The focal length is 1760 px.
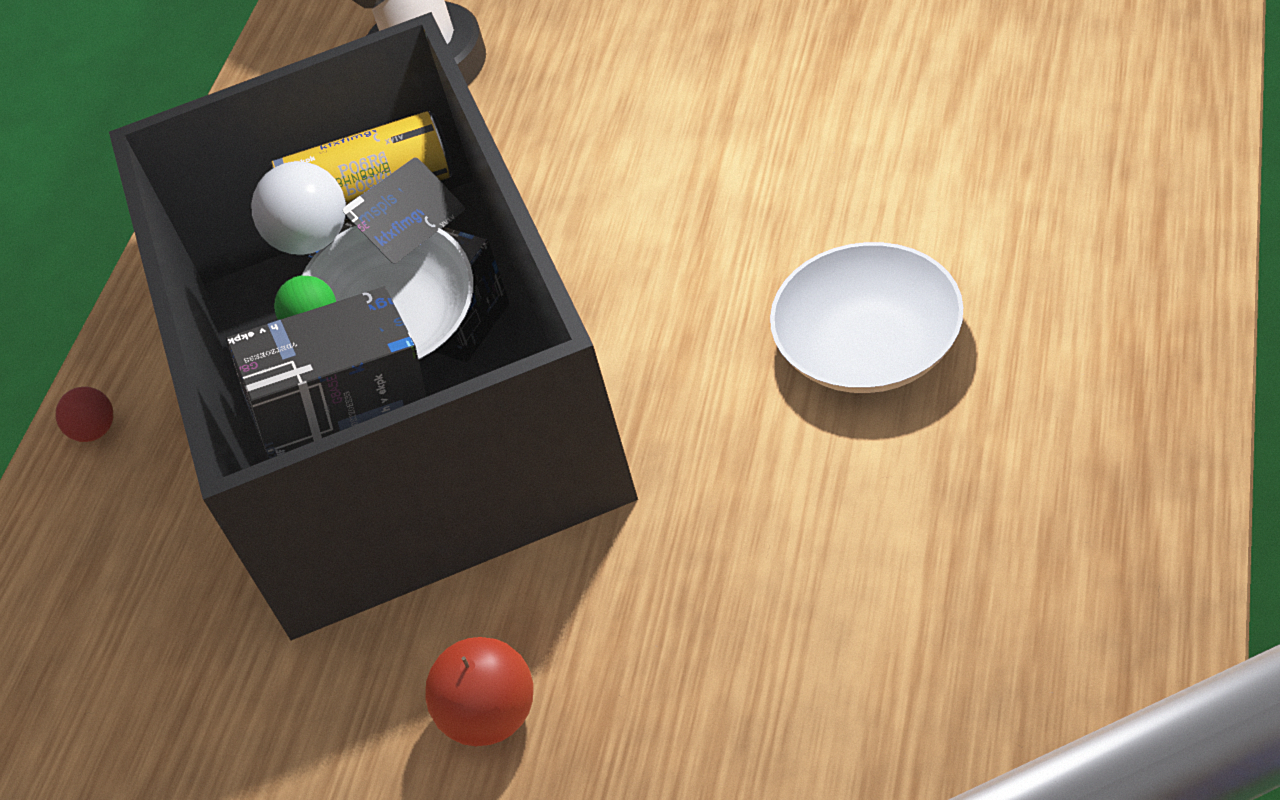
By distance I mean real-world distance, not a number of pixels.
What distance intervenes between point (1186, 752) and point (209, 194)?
91.9 centimetres

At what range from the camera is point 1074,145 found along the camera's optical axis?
138.4 cm

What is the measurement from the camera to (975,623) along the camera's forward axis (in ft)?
3.719

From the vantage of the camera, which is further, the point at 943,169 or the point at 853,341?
the point at 943,169

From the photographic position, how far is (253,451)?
1.325 meters

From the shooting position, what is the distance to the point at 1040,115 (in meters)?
1.411

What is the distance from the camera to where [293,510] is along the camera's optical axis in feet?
3.677

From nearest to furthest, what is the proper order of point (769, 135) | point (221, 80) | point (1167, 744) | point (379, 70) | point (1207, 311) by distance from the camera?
point (1167, 744) < point (1207, 311) < point (379, 70) < point (769, 135) < point (221, 80)

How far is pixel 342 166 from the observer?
4.345 feet

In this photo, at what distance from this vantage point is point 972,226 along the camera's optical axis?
134.8 centimetres

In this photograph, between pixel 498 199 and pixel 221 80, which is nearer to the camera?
pixel 498 199

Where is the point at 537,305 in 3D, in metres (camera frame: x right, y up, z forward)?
(-0.076, 0.070, 1.309)

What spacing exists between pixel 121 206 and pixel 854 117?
1767mm

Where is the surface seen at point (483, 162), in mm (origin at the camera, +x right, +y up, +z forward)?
(-113, 172, 1275)

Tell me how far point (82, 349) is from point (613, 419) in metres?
0.509

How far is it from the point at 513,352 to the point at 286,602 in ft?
0.899

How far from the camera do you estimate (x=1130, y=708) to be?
107.9cm
